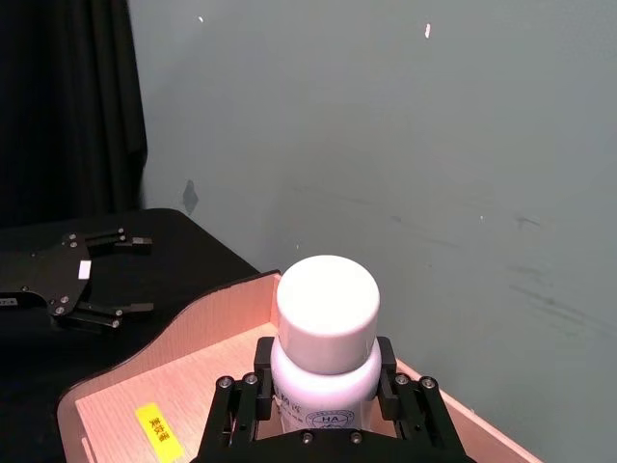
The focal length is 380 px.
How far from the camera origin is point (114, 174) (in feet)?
2.954

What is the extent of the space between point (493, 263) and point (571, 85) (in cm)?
15.4

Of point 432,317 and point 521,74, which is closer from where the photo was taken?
point 521,74

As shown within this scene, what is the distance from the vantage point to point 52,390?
369mm

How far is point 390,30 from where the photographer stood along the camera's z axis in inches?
14.78

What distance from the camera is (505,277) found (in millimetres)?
336

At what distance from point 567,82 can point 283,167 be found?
1.143 feet

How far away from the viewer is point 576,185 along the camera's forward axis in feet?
0.930

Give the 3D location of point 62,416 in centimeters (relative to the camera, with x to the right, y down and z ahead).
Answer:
(-17.0, 12.9, 26.3)

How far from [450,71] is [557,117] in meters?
0.099

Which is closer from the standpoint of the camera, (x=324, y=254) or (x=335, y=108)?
(x=335, y=108)

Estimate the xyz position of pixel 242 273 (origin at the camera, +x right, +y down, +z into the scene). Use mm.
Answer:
(-103, 68, 621)

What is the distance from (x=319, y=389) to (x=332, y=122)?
37.8 cm

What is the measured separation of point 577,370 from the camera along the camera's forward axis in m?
0.305

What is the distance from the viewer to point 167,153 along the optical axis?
0.840m

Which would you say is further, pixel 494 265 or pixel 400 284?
pixel 400 284

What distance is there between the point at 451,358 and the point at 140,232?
577mm

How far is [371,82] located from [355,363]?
346mm

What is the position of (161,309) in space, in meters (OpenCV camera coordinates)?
(-0.194, 0.104, 0.509)

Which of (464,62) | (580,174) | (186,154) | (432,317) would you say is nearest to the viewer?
(580,174)

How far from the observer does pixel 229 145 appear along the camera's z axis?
63.8 centimetres

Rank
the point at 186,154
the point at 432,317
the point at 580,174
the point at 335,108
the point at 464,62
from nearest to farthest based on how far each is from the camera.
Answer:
the point at 580,174
the point at 464,62
the point at 432,317
the point at 335,108
the point at 186,154

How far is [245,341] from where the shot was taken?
13.55 inches
